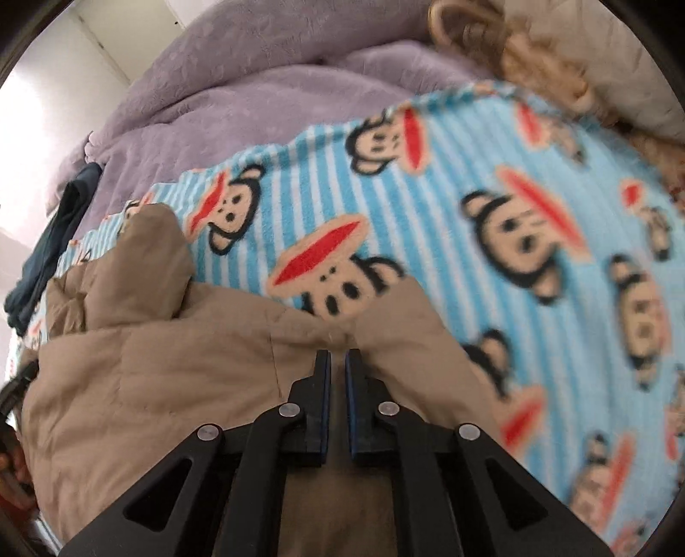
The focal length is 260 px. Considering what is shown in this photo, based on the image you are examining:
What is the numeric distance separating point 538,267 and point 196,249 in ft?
0.770

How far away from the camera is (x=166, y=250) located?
14.3cm

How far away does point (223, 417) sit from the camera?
0.094 m

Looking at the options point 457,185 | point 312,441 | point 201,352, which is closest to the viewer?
point 312,441

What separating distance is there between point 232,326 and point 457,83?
254 millimetres

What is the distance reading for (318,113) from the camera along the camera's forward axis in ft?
0.740

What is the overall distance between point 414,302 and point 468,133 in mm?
136

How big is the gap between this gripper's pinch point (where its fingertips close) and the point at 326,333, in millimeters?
17

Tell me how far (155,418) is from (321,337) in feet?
0.296

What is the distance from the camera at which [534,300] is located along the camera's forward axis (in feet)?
0.371

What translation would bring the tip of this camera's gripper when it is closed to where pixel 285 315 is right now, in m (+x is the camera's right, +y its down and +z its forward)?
(-0.028, -0.024, 0.007)

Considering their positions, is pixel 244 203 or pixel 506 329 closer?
pixel 506 329

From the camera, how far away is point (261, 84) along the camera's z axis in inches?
11.30

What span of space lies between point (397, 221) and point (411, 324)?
2.67 inches

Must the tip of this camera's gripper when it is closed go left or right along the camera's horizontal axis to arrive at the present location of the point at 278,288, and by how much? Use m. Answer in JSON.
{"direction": "left", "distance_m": 0.037}

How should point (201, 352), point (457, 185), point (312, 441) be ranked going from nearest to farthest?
point (312, 441) < point (201, 352) < point (457, 185)

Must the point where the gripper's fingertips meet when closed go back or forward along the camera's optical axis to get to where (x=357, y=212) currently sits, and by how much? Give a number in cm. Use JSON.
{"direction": "forward", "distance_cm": 3.6}

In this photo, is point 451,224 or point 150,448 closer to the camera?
point 150,448

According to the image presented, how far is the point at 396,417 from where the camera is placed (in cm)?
7.2

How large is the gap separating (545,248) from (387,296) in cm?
9.9

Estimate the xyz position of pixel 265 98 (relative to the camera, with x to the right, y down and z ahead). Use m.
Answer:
(-0.093, -0.251, 0.266)

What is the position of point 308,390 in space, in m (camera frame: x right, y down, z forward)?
(-0.010, 0.033, 0.084)

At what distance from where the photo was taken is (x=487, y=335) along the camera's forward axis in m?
0.122

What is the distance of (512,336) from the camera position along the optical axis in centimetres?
11.5

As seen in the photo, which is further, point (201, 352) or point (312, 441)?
point (201, 352)

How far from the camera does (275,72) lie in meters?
0.287

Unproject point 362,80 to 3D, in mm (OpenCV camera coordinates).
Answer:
(28, -231, 220)
